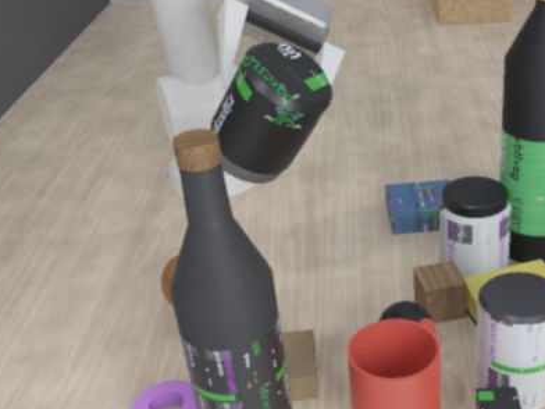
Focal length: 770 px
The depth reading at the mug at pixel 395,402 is 24.2 in.
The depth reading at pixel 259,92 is 26.0 in.
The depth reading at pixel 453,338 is 30.1 in.
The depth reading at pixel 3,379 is 31.6 in.
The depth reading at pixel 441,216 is 31.9 in.
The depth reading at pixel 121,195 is 44.3 in.
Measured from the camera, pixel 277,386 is 23.6 in away.
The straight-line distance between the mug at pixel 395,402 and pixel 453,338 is 6.9 in.
